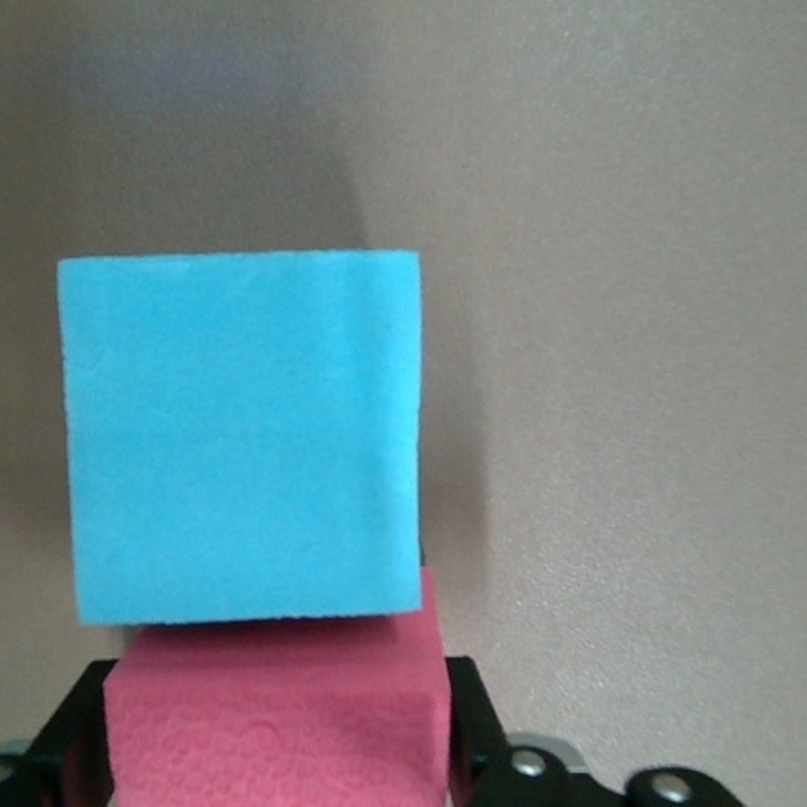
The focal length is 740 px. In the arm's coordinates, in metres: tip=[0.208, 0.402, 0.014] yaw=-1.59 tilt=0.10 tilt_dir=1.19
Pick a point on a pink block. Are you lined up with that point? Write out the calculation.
Pink block: pixel (283, 745)
Going straight down, the gripper lands at: (283, 684)
Offset right in the image ≈ 0.006 m
Offset up in the image ≈ 0.008 m, ignoring height (the point only appears below the landing spot because of the viewpoint)
Image right, in the arm's axes = (cos(yaw), sin(yaw)) = (cos(-1.59), sin(-1.59)) = (-0.019, -1.000)
Image up, in the arm's axes = (-sin(yaw), cos(yaw)) = (1.000, -0.019)
Move = offset right × image right + offset up × image up = 0.006 × (-0.019, -1.000) + 0.008 × (1.000, -0.019) = (0.008, -0.006) m
Target = tip + move = (0.208, 0.402) + (0.008, -0.006) = (0.216, 0.396) m
Length of the move = √(0.008² + (-0.006)²) = 0.010 m
Lined up (within 0.02 m)? 0.010 < 0.02, so yes
